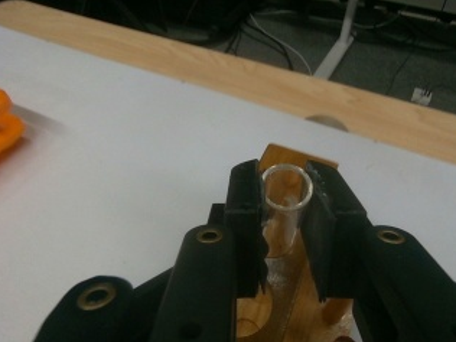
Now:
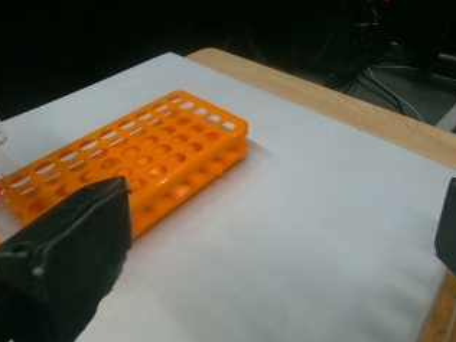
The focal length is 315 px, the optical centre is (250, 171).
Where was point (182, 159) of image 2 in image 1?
out of view
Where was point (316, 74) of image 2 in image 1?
[196, 27]
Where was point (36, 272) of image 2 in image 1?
out of view
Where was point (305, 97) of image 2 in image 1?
[131, 50]
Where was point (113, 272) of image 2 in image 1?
on the gripper
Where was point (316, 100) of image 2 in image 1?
[144, 52]
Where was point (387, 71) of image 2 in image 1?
[270, 17]
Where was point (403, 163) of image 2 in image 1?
[228, 114]
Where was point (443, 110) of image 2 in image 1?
[324, 51]
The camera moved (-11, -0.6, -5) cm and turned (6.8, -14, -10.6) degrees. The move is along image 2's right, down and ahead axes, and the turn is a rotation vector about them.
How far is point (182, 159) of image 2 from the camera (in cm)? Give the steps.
Same point in image 1: out of view, so can't triangulate
Depth ≈ 30.5 cm
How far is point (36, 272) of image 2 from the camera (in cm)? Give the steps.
Same point in image 1: out of view, so can't triangulate
Depth ≈ 5.4 cm
